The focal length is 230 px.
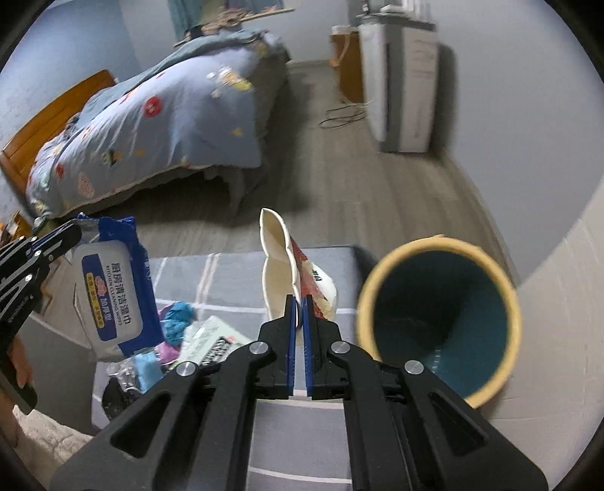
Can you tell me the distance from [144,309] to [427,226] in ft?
2.426

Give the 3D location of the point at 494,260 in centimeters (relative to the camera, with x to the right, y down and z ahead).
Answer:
(59.1, 3.8, 51.6)

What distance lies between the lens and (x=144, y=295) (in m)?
0.182

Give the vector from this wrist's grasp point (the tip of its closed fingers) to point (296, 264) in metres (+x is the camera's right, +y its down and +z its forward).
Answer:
(-0.003, -0.027, 0.006)

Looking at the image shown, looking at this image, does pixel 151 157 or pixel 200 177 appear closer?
pixel 151 157

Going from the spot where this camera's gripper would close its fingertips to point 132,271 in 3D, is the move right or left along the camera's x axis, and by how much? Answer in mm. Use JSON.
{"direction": "left", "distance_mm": 156}

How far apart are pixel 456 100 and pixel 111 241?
101.5 cm

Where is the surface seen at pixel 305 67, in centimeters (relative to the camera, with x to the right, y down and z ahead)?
(7.9, -223.9, 225.5)

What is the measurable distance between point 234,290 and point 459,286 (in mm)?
396

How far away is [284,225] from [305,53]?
322.2 cm

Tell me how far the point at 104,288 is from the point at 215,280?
23.6 cm

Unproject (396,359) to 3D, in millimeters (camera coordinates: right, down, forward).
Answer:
(205, 235, 416)

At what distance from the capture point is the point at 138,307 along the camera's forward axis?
176mm

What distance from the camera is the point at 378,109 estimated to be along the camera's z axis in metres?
0.800

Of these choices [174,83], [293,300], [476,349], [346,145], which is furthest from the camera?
[346,145]

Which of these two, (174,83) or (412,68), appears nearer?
(174,83)

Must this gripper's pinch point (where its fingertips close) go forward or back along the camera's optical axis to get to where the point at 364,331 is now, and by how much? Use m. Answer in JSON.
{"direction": "forward", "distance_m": 0.132}

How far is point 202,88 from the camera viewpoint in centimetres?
51.8

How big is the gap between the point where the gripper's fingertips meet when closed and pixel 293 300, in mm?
19

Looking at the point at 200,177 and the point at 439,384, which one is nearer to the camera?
the point at 439,384

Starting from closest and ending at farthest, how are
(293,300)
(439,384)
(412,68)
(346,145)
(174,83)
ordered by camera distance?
(439,384), (293,300), (174,83), (412,68), (346,145)

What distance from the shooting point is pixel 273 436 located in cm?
22.7

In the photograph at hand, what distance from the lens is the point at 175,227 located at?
2.736 feet

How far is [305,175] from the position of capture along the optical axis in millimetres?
881

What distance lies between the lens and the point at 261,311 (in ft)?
1.112

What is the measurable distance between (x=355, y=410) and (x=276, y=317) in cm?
8.3

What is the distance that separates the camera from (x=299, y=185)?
85.0 cm
